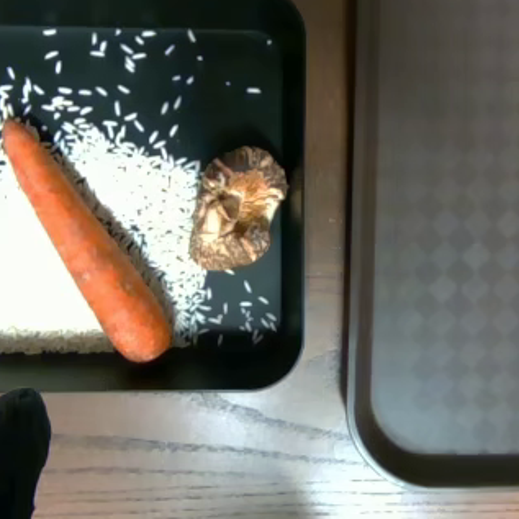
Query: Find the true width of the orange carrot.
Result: Around 2.4 cm, I'd say.
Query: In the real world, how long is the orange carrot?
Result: It's 13.8 cm long.
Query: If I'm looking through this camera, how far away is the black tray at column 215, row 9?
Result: Approximately 26.4 cm.
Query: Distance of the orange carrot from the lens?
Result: It's roughly 25.3 cm from the lens.
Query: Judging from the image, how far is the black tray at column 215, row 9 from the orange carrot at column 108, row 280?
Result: approx 14.3 cm
